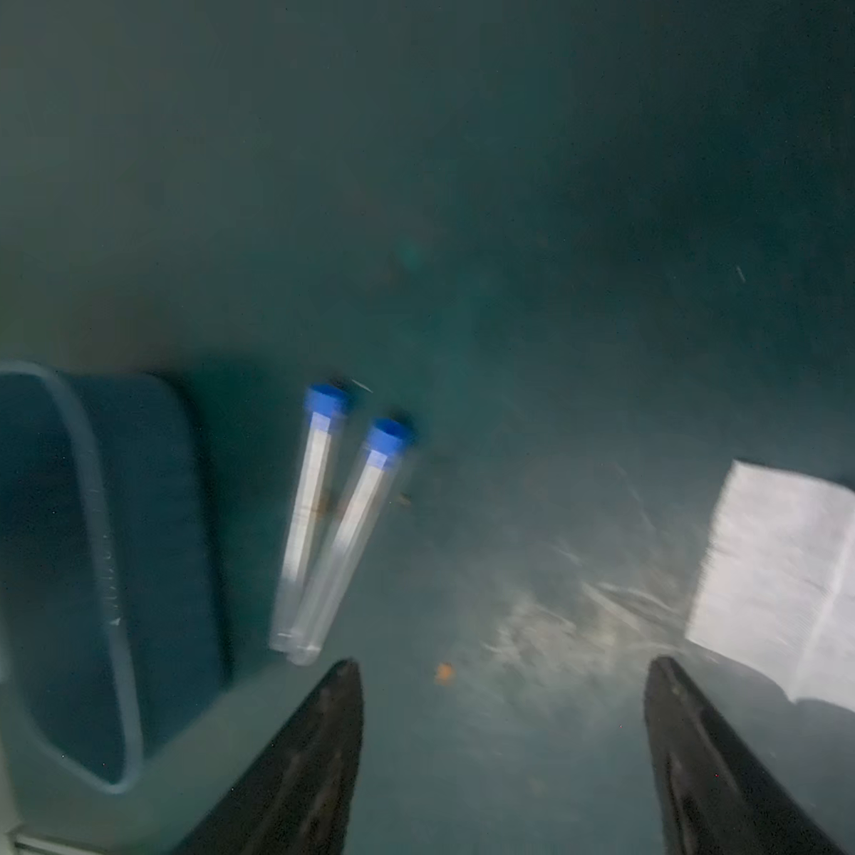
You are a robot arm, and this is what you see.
(1) What left-right shift would put the TCP in line with the blue tray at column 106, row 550? Use meters. Number only. Count right as positive.
Solution: -0.209
(2) Quick one: fingertip distance to the test tube at column 387, row 440? Use meters. Number only.
Solution: 0.157
(3) Along the approach direction, how far is the blue tray past the fingertips? Use meters. Number only.
Solution: 0.135
